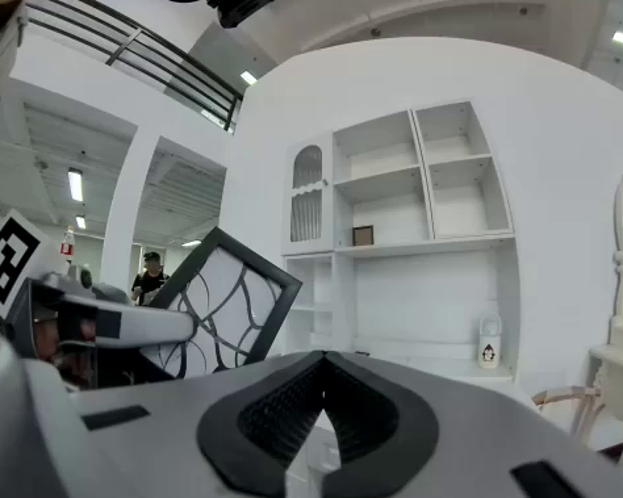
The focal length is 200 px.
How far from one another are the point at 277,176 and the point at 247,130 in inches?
37.56

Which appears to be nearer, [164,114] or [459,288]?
[459,288]

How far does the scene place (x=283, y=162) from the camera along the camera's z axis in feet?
4.95

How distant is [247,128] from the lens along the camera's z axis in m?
1.98

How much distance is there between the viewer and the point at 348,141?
3.263ft

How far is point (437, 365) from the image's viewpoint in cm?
62.5

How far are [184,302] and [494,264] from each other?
3.432 ft

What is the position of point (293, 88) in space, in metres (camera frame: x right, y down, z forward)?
(-0.195, -1.570, 1.658)

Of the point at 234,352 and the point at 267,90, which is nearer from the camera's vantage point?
the point at 234,352

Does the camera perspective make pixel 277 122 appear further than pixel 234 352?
Yes

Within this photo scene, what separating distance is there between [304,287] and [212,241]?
2.999 feet

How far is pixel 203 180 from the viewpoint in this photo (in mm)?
2581

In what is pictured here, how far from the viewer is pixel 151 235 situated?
461.7cm

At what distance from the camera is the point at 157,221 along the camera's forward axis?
3848 mm

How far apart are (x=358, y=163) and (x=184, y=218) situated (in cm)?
407.0

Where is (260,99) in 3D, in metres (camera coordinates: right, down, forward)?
(-0.603, -1.726, 1.977)

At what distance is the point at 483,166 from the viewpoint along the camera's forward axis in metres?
0.60

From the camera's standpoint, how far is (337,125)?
4.162 feet

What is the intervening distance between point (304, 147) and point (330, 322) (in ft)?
3.20

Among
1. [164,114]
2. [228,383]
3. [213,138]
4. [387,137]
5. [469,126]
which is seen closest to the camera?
[228,383]

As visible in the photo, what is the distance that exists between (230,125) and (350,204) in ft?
7.26

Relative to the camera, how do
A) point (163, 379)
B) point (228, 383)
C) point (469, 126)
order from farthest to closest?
point (469, 126) > point (163, 379) > point (228, 383)

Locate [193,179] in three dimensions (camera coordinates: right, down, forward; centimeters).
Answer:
(-164.9, -97.9, 251.8)
